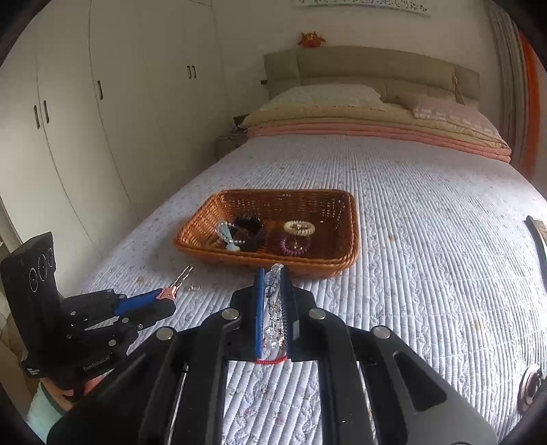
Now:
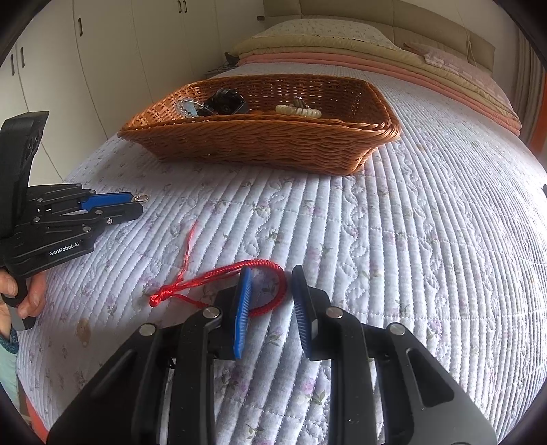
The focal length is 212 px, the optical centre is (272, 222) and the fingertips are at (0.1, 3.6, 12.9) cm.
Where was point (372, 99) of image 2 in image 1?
[347, 219]
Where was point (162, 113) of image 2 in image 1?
[201, 223]
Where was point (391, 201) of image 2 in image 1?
[356, 293]
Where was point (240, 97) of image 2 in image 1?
[258, 222]
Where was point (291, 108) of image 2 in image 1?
[293, 226]
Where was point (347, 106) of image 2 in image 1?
[334, 216]
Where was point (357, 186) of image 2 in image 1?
[335, 285]
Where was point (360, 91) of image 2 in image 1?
[343, 204]
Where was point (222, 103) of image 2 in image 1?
[246, 225]
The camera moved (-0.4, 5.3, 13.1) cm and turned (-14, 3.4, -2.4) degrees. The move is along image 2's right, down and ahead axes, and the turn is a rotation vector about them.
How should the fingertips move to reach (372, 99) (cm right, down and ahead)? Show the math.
Same point in image 1: (347, 219)
Lens distortion: too large to triangulate
Depth by eye ≈ 17.4 cm
Right of the camera ≈ 10.4 cm
Down from the camera ≈ -12.8 cm
From the fingertips = (right, down, depth) − fingertips = (10.4, -12.8, 17.4) − (0.1, 3.6, 12.9) = (10.3, -16.4, 4.5) cm
If I closed now, would that point be between the fingertips? no
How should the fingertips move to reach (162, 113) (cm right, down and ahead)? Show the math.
Same point in image 1: (201, 223)
Lens distortion: too large to triangulate
Depth by eye ≈ 23.2 cm
Right of the camera ≈ -15.1 cm
Down from the camera ≈ -15.0 cm
From the fingertips = (right, down, depth) − fingertips = (-15.1, -15.0, 23.2) − (0.1, 3.6, 12.9) = (-15.2, -18.6, 10.3) cm
If I closed now, would that point be between the fingertips? no
